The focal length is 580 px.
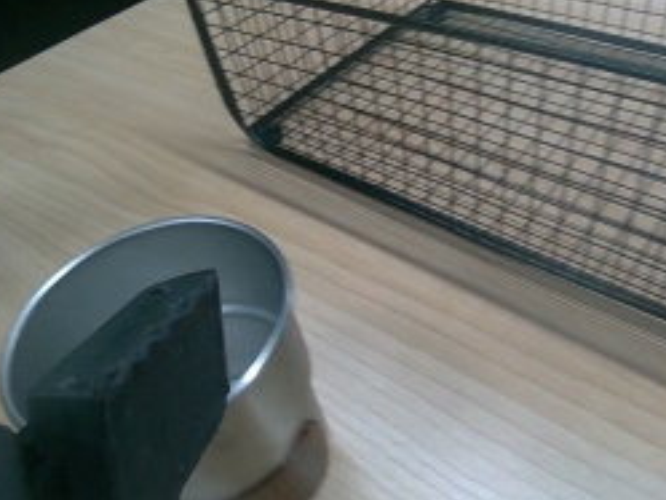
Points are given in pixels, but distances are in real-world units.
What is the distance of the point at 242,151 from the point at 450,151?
12.5cm

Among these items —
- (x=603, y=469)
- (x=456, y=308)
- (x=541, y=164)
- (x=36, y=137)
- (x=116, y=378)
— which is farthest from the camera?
(x=36, y=137)

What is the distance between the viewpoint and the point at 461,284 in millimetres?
256

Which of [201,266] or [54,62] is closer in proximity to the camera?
[201,266]

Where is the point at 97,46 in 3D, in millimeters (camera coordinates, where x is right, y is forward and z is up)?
(-189, 503, 165)

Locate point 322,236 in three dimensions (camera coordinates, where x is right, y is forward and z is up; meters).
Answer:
(-0.004, 0.295, 0.006)

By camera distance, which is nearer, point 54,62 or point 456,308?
point 456,308

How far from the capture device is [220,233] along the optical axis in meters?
0.186

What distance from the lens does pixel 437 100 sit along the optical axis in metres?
0.360

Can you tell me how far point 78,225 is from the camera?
0.338 metres

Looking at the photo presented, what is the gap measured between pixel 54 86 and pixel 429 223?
32.9 cm

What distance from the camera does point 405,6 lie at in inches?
18.34

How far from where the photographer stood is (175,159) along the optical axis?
0.366 meters

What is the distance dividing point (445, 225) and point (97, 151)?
23.6 cm

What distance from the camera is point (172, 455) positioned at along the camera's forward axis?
0.260 feet

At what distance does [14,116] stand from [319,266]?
28.9cm

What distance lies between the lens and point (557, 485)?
18.8 cm
